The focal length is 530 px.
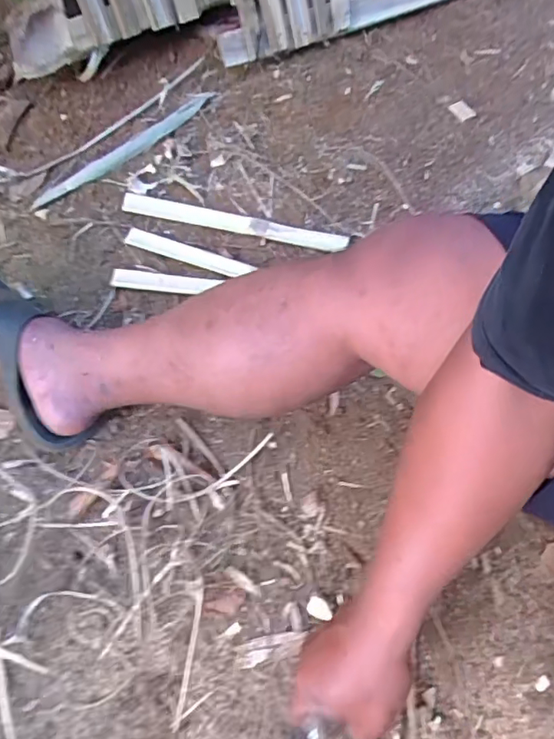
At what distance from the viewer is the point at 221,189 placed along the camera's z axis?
2.517 feet

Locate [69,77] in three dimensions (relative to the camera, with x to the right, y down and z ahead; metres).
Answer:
(-0.339, -0.475, 0.870)

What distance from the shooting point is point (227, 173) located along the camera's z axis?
0.782 m

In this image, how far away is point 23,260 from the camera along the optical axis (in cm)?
73.2

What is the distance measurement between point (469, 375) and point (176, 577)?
38.4cm

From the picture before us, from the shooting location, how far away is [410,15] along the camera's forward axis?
92.3 centimetres

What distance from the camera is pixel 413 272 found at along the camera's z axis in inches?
15.71

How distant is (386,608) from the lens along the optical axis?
1.256 ft

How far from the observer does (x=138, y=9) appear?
2.665 ft

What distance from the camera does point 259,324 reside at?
1.532ft

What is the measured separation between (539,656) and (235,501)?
0.336m

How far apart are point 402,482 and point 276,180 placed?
1.780ft

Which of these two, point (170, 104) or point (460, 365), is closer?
point (460, 365)

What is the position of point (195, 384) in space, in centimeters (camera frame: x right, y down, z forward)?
(-7.7, 1.4, 50.5)

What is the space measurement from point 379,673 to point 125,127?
2.649 ft

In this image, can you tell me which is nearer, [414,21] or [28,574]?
[28,574]

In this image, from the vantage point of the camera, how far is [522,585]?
21.44 inches

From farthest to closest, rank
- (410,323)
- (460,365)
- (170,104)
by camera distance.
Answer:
(170,104), (410,323), (460,365)

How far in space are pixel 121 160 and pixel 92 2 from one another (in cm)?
23.0

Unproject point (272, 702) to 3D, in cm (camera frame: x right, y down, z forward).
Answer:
(-0.4, 31.6, 50.6)

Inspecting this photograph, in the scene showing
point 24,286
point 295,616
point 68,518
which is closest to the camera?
point 295,616

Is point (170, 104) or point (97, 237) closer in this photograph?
point (97, 237)

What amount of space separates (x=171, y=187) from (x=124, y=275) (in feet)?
0.514
